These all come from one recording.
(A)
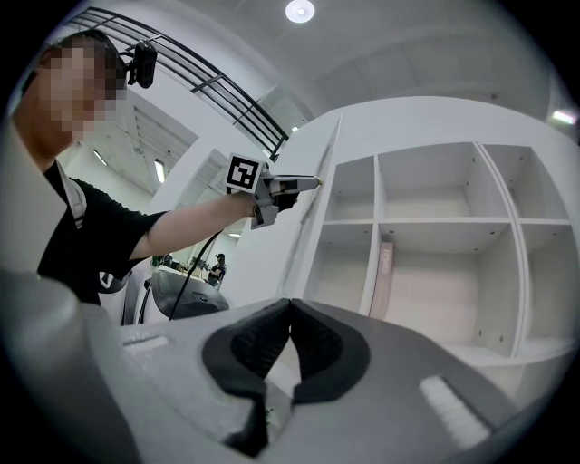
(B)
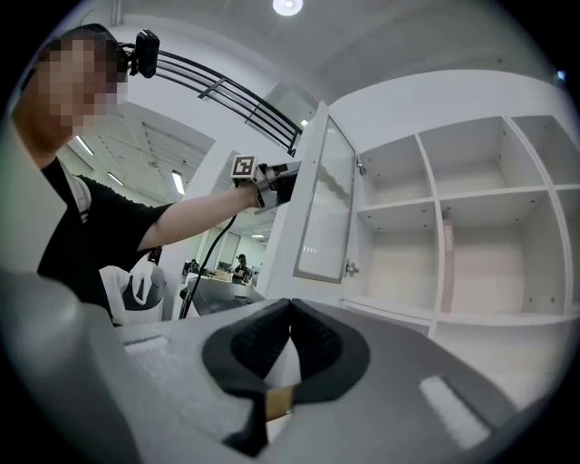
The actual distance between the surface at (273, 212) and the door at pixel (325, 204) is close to 321.4 cm.
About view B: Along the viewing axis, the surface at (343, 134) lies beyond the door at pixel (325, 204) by 11.7 cm.
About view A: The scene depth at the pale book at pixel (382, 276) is 34.1 cm.
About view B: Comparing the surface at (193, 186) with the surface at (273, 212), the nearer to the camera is the surface at (193, 186).
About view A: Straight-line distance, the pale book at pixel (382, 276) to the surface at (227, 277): 142.6 cm.
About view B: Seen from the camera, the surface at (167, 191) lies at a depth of 361.0 cm.
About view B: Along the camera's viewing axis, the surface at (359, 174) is 54.8 cm out.
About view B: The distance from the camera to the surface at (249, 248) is 523.3 cm.
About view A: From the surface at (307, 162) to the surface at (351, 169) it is 84.5 cm.
